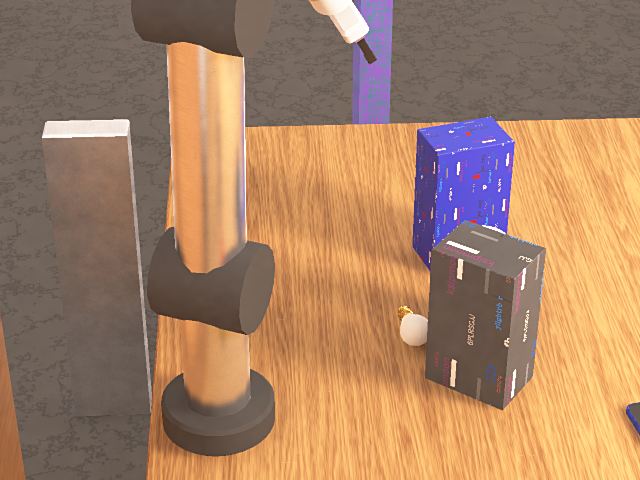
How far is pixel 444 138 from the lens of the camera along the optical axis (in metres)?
1.697

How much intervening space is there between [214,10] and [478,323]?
0.473 metres

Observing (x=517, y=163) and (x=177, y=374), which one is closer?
(x=177, y=374)

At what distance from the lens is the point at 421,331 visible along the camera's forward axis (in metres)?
1.618

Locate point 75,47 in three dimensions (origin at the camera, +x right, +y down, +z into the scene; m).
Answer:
(-0.740, -0.583, 4.343)

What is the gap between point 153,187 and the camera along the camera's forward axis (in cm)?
366.2

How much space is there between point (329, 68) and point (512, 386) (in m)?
2.765

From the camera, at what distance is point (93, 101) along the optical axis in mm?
4052

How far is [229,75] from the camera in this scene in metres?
1.287

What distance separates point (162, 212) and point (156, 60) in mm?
852

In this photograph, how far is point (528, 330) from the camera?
1.532 metres

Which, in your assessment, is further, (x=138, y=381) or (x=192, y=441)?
(x=138, y=381)

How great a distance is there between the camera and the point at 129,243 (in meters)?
2.685

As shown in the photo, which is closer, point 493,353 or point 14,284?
point 493,353

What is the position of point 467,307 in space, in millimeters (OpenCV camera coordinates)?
(155, 71, 1505)

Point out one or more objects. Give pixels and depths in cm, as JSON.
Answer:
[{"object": "box", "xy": [483, 313], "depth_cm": 149.6}]

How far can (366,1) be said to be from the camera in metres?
2.690

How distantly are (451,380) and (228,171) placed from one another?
392mm
